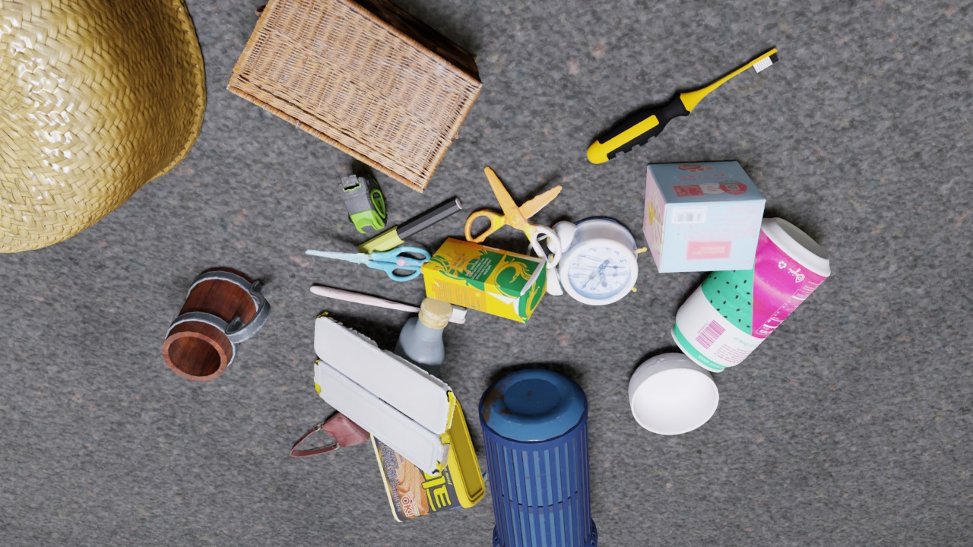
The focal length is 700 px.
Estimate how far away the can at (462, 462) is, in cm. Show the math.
Edges: (454, 400), (483, 496)
Real size parallel to the image plane ≈ 12.5 cm
Size in the image = √((483 - 454)² + (496 - 400)²) = 100 px
Depth = focal length · real size / size in the image = 700 · 12.5 / 100 = 87.5 cm
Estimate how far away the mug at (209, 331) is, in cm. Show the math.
Edges: (243, 272), (188, 379)
Real size parallel to the image plane ≈ 13.0 cm
Size in the image = √((243 - 188)² + (379 - 272)²) = 120 px
Depth = focal length · real size / size in the image = 700 · 13.0 / 120 = 75.8 cm
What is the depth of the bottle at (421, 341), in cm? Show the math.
Edges: (436, 299), (416, 365)
Real size parallel to the image plane ≈ 7.9 cm
Size in the image = √((436 - 416)² + (365 - 299)²) = 69 px
Depth = focal length · real size / size in the image = 700 · 7.9 / 69 = 80.1 cm
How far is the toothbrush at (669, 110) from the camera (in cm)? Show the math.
Edges: (589, 160), (774, 47)
Real size parallel to the image plane ≈ 20.8 cm
Size in the image = √((774 - 589)² + (160 - 47)²) = 217 px
Depth = focal length · real size / size in the image = 700 · 20.8 / 217 = 67.1 cm
